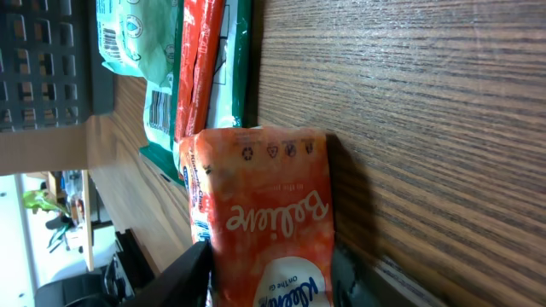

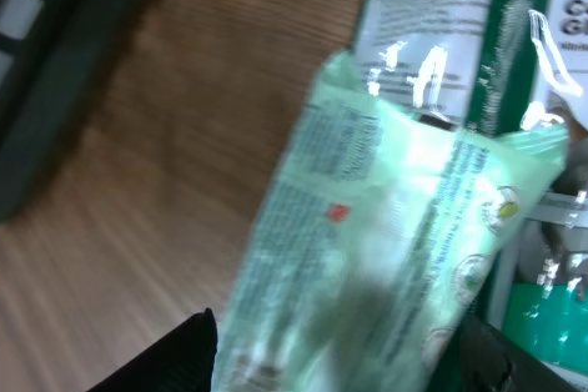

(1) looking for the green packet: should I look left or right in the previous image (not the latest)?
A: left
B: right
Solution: A
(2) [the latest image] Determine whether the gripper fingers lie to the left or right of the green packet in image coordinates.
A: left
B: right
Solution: A
